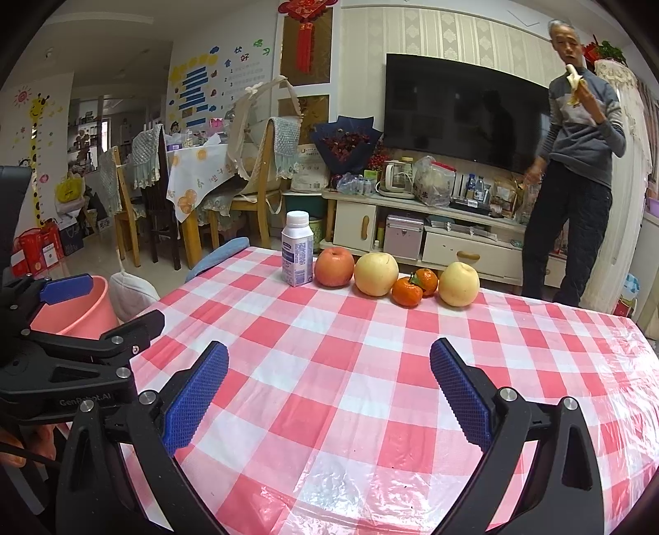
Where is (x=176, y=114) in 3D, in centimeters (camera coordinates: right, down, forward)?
(-164.8, -168.5, 193.2)

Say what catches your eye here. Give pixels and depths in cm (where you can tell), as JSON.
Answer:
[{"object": "pink bin", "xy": [82, 311]}, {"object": "person", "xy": [577, 185]}, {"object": "red-and-white checked table", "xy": [350, 371], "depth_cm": 29.4}, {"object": "white drink carton", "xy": [297, 255], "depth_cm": 44.5}]

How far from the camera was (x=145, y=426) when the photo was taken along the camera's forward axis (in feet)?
0.15

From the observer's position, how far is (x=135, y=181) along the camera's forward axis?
3.872 ft

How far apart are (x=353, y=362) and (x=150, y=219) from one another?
5.940ft

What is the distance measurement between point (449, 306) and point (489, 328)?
0.09 meters

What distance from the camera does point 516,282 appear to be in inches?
49.70

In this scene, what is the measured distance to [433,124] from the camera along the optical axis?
1316mm

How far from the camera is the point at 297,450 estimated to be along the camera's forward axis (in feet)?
0.64

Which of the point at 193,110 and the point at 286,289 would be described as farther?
the point at 193,110

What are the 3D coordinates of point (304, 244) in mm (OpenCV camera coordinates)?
(-46, -49, 443)

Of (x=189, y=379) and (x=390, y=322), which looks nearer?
(x=189, y=379)

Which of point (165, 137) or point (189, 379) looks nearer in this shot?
point (189, 379)

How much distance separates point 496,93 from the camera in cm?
105.1

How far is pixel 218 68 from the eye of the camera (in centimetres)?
160.0

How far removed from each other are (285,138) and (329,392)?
1412 millimetres

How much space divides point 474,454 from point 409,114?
1.70m

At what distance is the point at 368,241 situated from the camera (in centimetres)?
150.9
